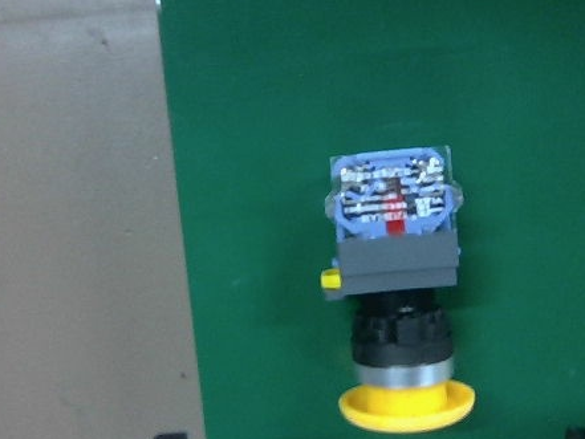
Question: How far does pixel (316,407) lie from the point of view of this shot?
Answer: I'd say 7.6 inches.

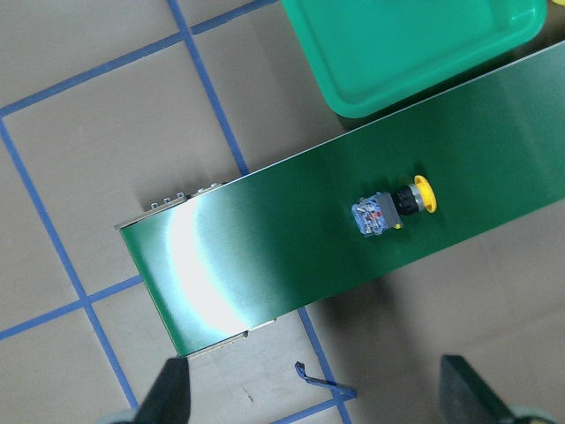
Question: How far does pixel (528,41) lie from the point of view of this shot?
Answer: I'd say 18.8 inches.

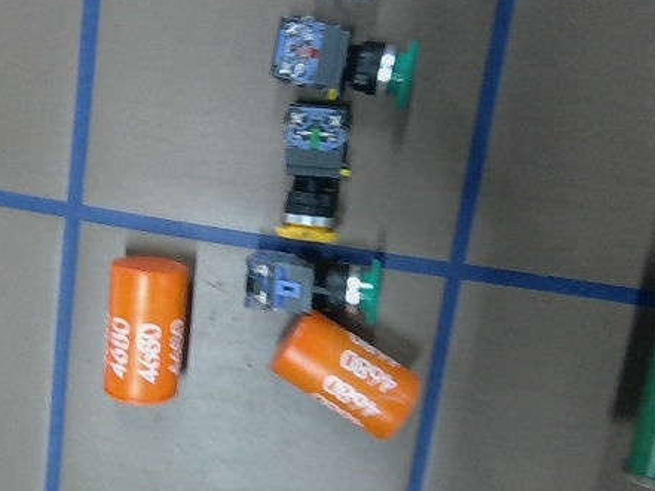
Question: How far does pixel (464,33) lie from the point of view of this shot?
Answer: I'd say 15.6 inches.

